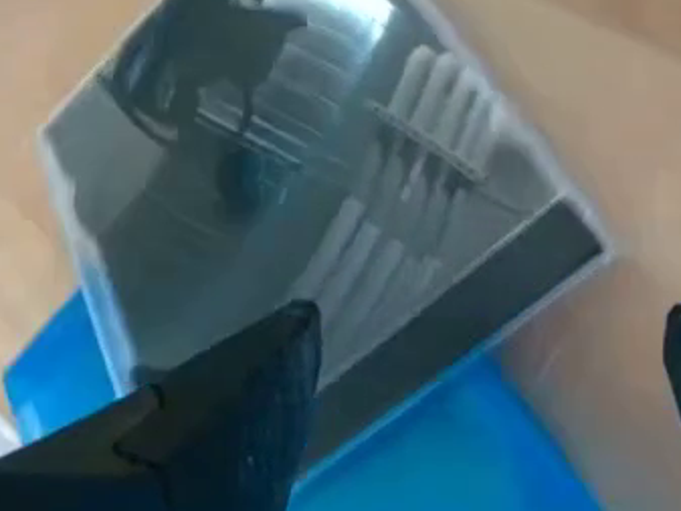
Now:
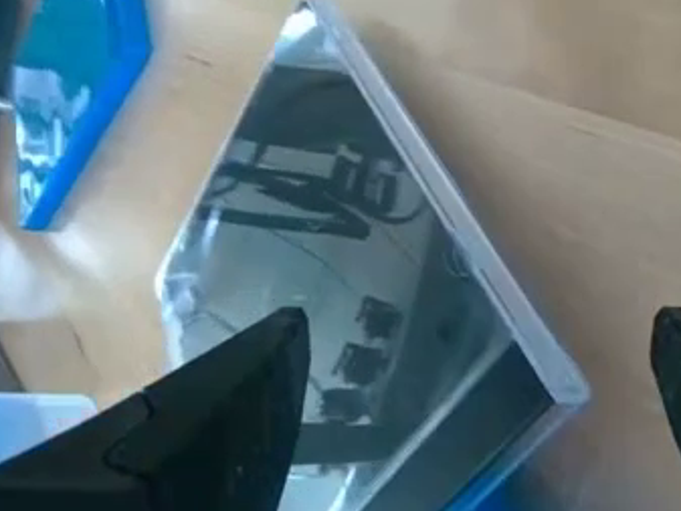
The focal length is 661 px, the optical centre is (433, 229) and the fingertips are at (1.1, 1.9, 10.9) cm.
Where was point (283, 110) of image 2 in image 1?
out of view
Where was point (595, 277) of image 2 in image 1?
[591, 169]
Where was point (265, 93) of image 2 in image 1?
out of view
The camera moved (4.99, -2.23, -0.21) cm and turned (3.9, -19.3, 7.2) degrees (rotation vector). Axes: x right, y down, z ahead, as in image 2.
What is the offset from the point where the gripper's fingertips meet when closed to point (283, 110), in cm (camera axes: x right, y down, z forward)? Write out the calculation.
Match in image 1: out of view, so can't triangulate
Depth ≈ 20.4 cm
Right of the camera = (x − centre x) × depth / focal length = (283 − 433) × 20.4 / 661 = -4.6 cm
Down from the camera = (y − centre y) × depth / focal length = (110 − 229) × 20.4 / 661 = -3.7 cm
Offset = (right, down, depth) − fingertips = (-4.6, -3.7, 20.4) − (1.1, 1.9, 10.9) = (-5.7, -5.6, 9.5) cm
If I closed now, would that point be between the fingertips? no
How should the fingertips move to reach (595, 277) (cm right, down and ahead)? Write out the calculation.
Match in image 1: (591, 169)
Lens distortion: small
With the camera's turn undone = (591, 169) rotated by (-3.9, 19.3, -7.2) degrees = (848, 171)
Disparity in x = 848 − 595 = 253 px
Pixels from centre = 848 − 433 = 415 px
Depth = (focal length × move right − pixels from centre × move ahead) / disparity = (661 × 4.99 − 415 × (-0.21)) / 253 = (3298.39 − (-87.15)) / 253 = 3385.54 / 253 = 13.4 cm
Right of the camera = (x − centre x) × depth / focal length = (595 − 433) × 13.4 / 661 = 3.3 cm
Down from the camera = (y − centre y) × depth / focal length = (277 − 229) × 13.4 / 661 = 1.0 cm
Offset = (right, down, depth) − fingertips = (3.3, 1.0, 13.4) − (1.1, 1.9, 10.9) = (2.2, -0.9, 2.5) cm
If I closed now, would that point be between the fingertips? no
